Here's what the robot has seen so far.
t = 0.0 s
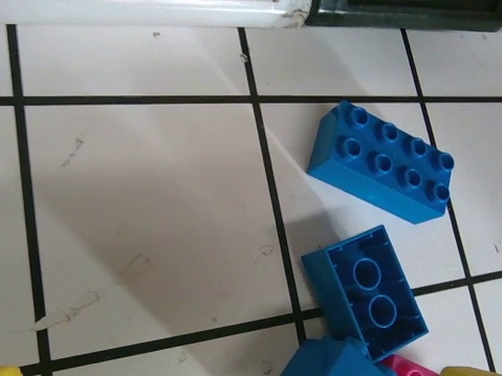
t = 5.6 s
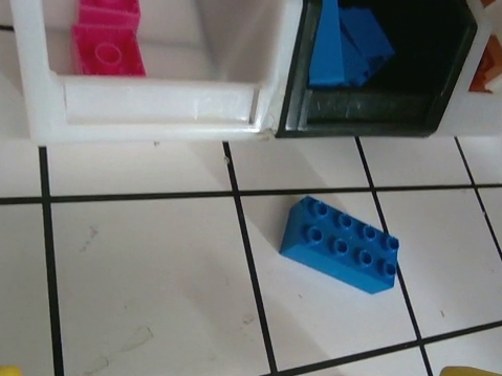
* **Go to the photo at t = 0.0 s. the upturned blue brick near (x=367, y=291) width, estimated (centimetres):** 3.6
